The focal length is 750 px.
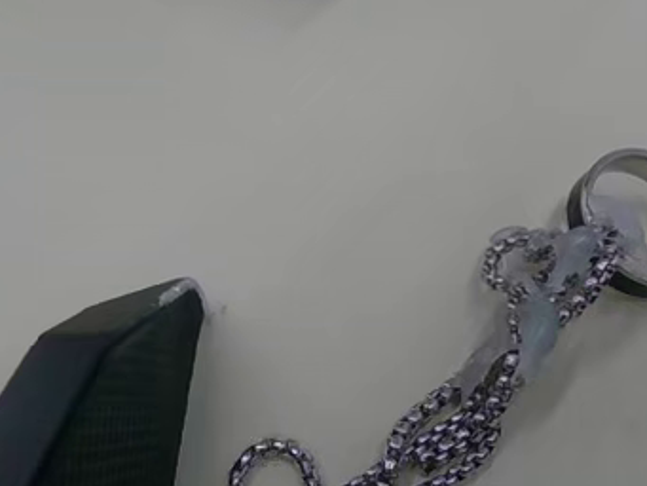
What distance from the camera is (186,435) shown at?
3.73 inches

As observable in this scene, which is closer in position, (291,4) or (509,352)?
(509,352)

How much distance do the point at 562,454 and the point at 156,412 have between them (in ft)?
0.160

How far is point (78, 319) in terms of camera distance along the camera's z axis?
8.7 cm

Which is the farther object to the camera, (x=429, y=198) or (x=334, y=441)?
(x=429, y=198)

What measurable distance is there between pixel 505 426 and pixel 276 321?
3.4 cm

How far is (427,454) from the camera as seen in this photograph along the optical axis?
3.59 inches

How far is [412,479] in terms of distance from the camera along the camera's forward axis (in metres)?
0.091

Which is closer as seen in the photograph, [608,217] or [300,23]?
[608,217]

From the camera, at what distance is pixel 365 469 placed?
9.1 cm

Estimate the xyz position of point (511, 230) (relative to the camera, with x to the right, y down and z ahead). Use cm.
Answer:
(2.8, -0.2, 10.8)

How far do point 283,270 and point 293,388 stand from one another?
18 millimetres

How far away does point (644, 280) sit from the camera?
98 mm

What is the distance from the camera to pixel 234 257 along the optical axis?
10.8 centimetres

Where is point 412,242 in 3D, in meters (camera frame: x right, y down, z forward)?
(0.013, 0.000, 0.109)

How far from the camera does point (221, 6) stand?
14.6 cm

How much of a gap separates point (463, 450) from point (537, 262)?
0.028 metres

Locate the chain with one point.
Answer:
(460, 405)
